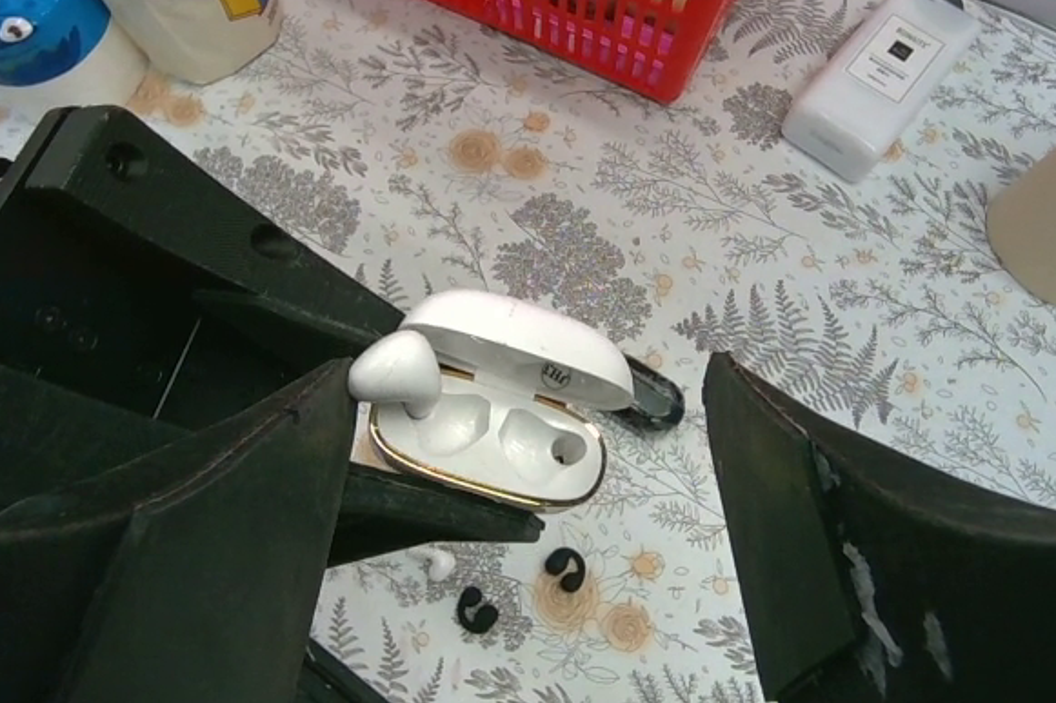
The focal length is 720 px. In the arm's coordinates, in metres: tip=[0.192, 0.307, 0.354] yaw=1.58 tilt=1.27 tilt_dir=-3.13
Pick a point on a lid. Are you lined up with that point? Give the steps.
Lid: pixel (515, 346)
Where the gripper would land, going straight down: (532, 380)
Offset right in the image ≈ -0.004 m
Offset up in the image ≈ 0.004 m
Image right, in the arm's axes = (cos(yaw), sin(yaw)) = (cos(1.58), sin(1.58)) = (-0.009, 1.000)
Image up, in the arm's axes = (-sin(yaw), cos(yaw)) = (-1.000, -0.009)
Move = offset right × image right + offset up × image up = -0.004 × (-0.009, 1.000) + 0.004 × (-1.000, -0.009) = (-0.004, -0.004) m
New position = tip + move = (0.192, 0.307) + (-0.004, -0.004) = (0.188, 0.303) m
Distance to move = √((-0.004)² + (-0.004)²) = 0.006 m
Lined up (within 0.02 m)? 0.006 < 0.02, so yes
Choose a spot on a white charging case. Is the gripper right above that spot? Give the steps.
White charging case: pixel (504, 440)
Where the gripper would land, going straight down: (532, 380)
Offset right in the image ≈ -0.007 m
Offset up in the image ≈ -0.012 m
Image right, in the arm's axes = (cos(yaw), sin(yaw)) = (cos(1.58), sin(1.58)) = (-0.009, 1.000)
Image up, in the arm's axes = (-sin(yaw), cos(yaw)) = (-1.000, -0.009)
Move = offset right × image right + offset up × image up = -0.007 × (-0.009, 1.000) + (-0.012) × (-1.000, -0.009) = (0.012, -0.007) m
New position = tip + move = (0.192, 0.307) + (0.012, -0.007) = (0.204, 0.300) m
Distance to move = √(0.012² + (-0.007)²) = 0.014 m
Lined up (within 0.02 m)? 0.014 < 0.02, so yes
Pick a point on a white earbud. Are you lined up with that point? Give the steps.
White earbud: pixel (398, 369)
Where the gripper would land, going straight down: (532, 380)
Offset right in the image ≈ -0.027 m
Offset up in the image ≈ -0.001 m
Image right, in the arm's axes = (cos(yaw), sin(yaw)) = (cos(1.58), sin(1.58)) = (-0.009, 1.000)
Image up, in the arm's axes = (-sin(yaw), cos(yaw)) = (-1.000, -0.009)
Move = offset right × image right + offset up × image up = -0.027 × (-0.009, 1.000) + (-0.001) × (-1.000, -0.009) = (0.001, -0.027) m
New position = tip + move = (0.192, 0.307) + (0.001, -0.027) = (0.193, 0.280) m
Distance to move = √(0.001² + (-0.027)²) = 0.027 m
Lined up (within 0.02 m)? 0.027 ≥ 0.02, so no
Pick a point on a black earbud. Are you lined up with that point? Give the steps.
Black earbud: pixel (475, 614)
Where the gripper would land, going straight down: (532, 380)
Offset right in the image ≈ -0.046 m
Offset up in the image ≈ -0.058 m
Image right, in the arm's axes = (cos(yaw), sin(yaw)) = (cos(1.58), sin(1.58)) = (-0.009, 1.000)
Image up, in the arm's axes = (-sin(yaw), cos(yaw)) = (-1.000, -0.009)
Move = offset right × image right + offset up × image up = -0.046 × (-0.009, 1.000) + (-0.058) × (-1.000, -0.009) = (0.058, -0.045) m
New position = tip + move = (0.192, 0.307) + (0.058, -0.045) = (0.250, 0.262) m
Distance to move = √(0.058² + (-0.045)²) = 0.073 m
Lined up (within 0.02 m)? 0.073 ≥ 0.02, so no
